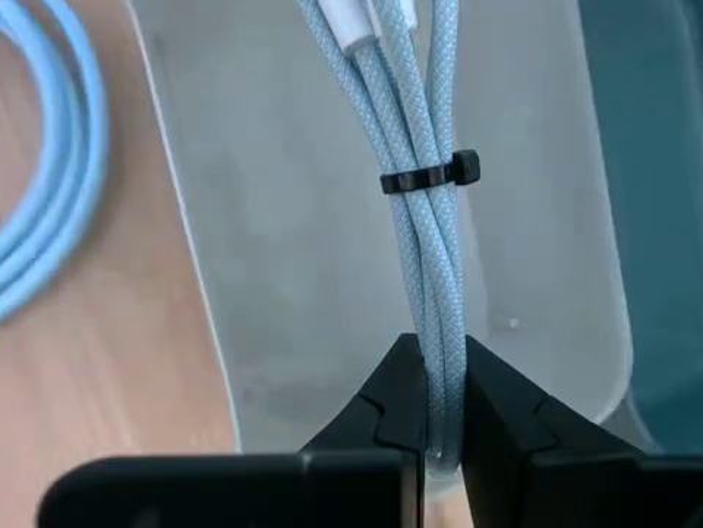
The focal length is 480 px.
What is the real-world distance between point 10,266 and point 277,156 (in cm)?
9.9

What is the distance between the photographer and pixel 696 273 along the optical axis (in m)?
0.280

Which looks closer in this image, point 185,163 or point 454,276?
point 454,276

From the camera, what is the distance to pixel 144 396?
192mm

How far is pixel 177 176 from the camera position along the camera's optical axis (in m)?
0.189

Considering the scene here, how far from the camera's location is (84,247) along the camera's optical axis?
7.28 inches

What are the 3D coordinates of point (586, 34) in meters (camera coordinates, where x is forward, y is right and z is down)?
(0.249, 0.129, -0.126)

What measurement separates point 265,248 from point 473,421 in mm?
137

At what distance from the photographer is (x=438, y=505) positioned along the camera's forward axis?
0.232 meters

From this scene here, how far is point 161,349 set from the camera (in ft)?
0.634

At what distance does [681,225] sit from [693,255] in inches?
0.87

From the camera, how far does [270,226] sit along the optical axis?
0.655 ft

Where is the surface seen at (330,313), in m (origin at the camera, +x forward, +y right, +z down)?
(0.207, -0.009, 0.021)

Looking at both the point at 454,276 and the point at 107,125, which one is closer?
the point at 454,276

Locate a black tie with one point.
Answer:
[429,173]

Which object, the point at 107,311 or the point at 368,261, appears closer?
the point at 107,311

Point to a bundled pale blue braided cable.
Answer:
[422, 220]

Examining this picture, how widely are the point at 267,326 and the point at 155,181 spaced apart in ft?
0.236

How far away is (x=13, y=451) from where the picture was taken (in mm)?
180
